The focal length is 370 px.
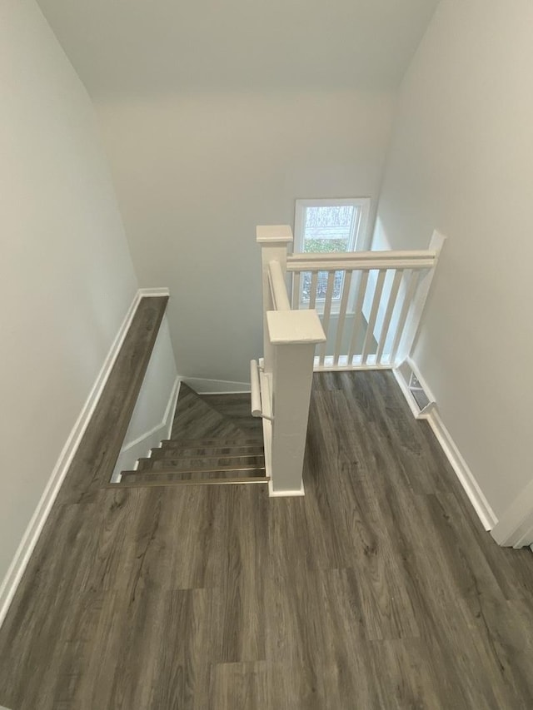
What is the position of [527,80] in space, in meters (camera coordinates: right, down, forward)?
(0.90, -0.95, 1.29)

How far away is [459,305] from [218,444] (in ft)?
6.46

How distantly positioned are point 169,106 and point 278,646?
9.67 feet

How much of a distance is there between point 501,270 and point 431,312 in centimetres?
62

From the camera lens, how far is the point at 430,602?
1.39 meters

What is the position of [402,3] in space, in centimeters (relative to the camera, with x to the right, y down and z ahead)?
(69, -179, 189)

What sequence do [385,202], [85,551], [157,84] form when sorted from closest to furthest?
[85,551]
[157,84]
[385,202]

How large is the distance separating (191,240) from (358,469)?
223cm

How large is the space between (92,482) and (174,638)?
2.62 ft

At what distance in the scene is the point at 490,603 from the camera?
1393 mm

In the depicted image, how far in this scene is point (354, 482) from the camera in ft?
5.87

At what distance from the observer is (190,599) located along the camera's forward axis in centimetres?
140

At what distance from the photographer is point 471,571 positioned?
148 cm

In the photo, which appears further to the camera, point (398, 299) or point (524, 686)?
point (398, 299)

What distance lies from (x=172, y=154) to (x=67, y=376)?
1.75 meters

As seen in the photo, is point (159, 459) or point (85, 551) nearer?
point (85, 551)

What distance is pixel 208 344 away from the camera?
3771 millimetres

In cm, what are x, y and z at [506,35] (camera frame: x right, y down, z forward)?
(90, -119, 139)

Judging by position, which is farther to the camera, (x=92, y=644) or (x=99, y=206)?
(x=99, y=206)

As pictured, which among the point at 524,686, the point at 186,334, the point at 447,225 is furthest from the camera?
the point at 186,334

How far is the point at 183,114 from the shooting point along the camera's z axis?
247 centimetres

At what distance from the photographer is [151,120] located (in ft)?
8.18

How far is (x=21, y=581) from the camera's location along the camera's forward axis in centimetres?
145
